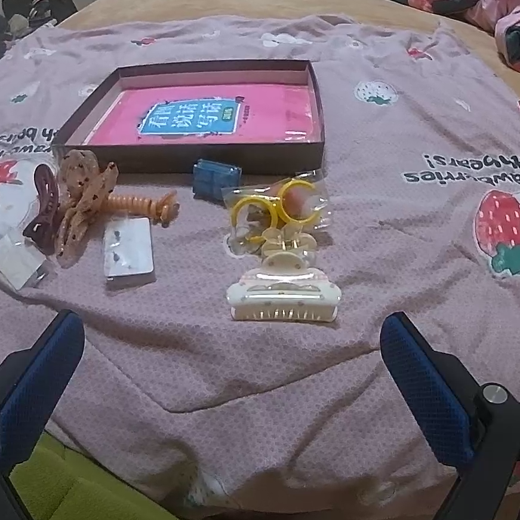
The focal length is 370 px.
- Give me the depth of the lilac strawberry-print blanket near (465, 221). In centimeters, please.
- Its depth is about 28.9 centimeters.
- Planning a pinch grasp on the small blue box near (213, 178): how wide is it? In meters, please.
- 0.043 meters
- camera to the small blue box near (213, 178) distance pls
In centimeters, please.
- It's 34.1 centimeters away.
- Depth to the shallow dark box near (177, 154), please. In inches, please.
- About 14.3 inches.
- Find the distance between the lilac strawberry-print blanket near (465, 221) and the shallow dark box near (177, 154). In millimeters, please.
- Looks like 289 millimeters.
